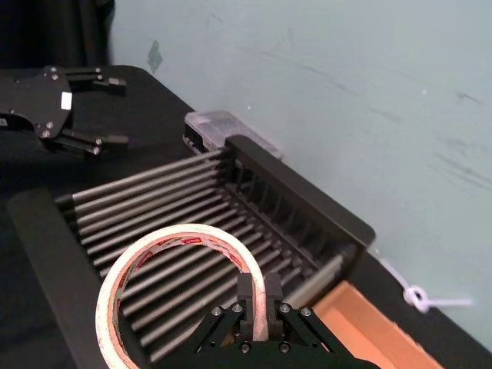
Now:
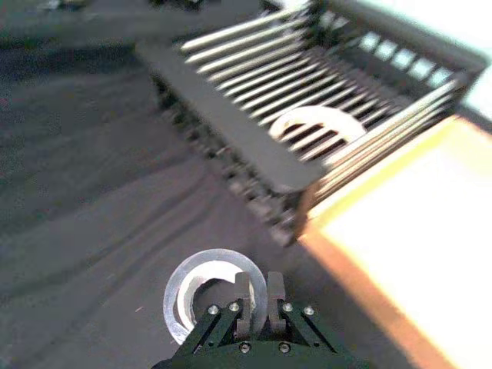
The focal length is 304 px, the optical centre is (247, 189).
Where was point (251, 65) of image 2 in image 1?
[158, 204]
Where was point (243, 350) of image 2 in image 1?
on the gripper
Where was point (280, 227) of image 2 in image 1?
out of view
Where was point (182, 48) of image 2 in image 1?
[73, 197]
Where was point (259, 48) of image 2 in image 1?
[166, 188]
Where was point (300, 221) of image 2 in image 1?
out of view
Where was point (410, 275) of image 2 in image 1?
out of view
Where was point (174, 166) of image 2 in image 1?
[37, 338]
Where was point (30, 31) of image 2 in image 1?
out of view
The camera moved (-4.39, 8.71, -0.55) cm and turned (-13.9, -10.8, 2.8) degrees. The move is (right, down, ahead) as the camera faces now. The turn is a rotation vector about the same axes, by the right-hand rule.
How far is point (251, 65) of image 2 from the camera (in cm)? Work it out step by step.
Match in image 1: (158, 204)
Lens distortion: small
Corrected for the turn = (158, 204) rotated by (13.9, 10.8, -2.8) degrees = (216, 133)
Disparity in y = 133 − 65 = 68 px
Pixels from centre = 133 − 189 = -56 px
Depth = (focal length × move down − pixels from centre × move ahead) / disparity = (304 × 8.71 − (-56) × (-0.55)) / 68 = (2647.84 − 30.8) / 68 = 2617.04 / 68 = 38.5 cm
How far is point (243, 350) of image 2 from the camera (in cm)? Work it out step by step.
Match in image 1: it moves with the camera, so can't triangulate
Depth ≈ 11.7 cm
